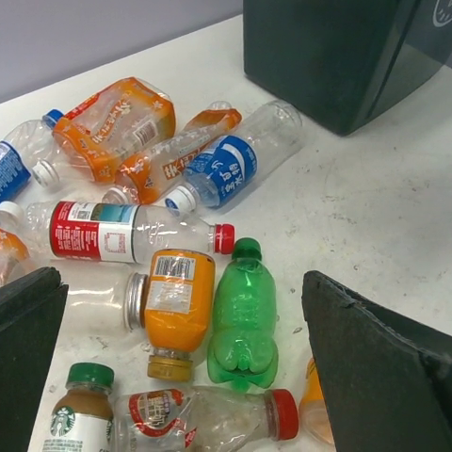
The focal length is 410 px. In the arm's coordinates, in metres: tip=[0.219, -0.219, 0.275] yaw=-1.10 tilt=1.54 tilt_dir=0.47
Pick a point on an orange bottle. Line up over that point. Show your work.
Orange bottle: pixel (184, 268)
Spot straight below the gripper: (190, 417)
Gap right in the picture: about -0.007 m
Gap up in the picture: about 0.120 m
Picture right, in the arm's axes = (cos(yaw), sin(yaw)) = (cos(-1.10), sin(-1.10)) = (0.454, -0.891)
Picture up, in the arm's axes = (-sin(yaw), cos(yaw)) = (0.891, 0.454)
Move = gap right * picture right + gap up * picture up = -0.007 * (0.454, -0.891) + 0.120 * (0.891, 0.454) = (0.104, 0.061) m
Goal = tip + move = (0.219, -0.219) + (0.104, 0.061) = (0.323, -0.158) m
Distance to move = sqrt(0.104^2 + 0.061^2) = 0.121 m
Lined up before the move (within 0.02 m)? 0.121 >= 0.02, so no
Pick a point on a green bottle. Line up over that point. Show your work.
Green bottle: pixel (242, 347)
Spot straight below the gripper: (190, 417)
Gap right in the picture: about 0.042 m
Gap up in the picture: about 0.051 m
Picture right, in the arm's axes = (cos(yaw), sin(yaw)) = (cos(-1.10), sin(-1.10)) = (0.454, -0.891)
Picture up, in the arm's axes = (-sin(yaw), cos(yaw)) = (0.891, 0.454)
Move = gap right * picture right + gap up * picture up = 0.042 * (0.454, -0.891) + 0.051 * (0.891, 0.454) = (0.065, -0.014) m
Goal = tip + move = (0.219, -0.219) + (0.065, -0.014) = (0.284, -0.233) m
Distance to move = sqrt(0.065^2 + (-0.014)^2) = 0.066 m
Lined up before the move (within 0.02 m)? 0.066 >= 0.02, so no
